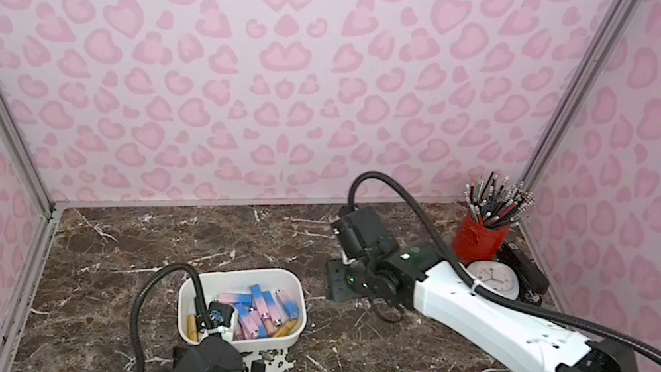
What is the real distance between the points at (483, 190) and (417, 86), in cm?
26.5
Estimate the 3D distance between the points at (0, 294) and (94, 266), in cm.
20.9
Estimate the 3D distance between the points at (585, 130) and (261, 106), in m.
0.68
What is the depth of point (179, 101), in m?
1.07
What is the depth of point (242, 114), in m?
1.09
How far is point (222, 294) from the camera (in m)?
1.05
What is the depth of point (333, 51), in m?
0.99
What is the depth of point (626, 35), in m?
0.91
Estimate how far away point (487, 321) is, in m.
0.53
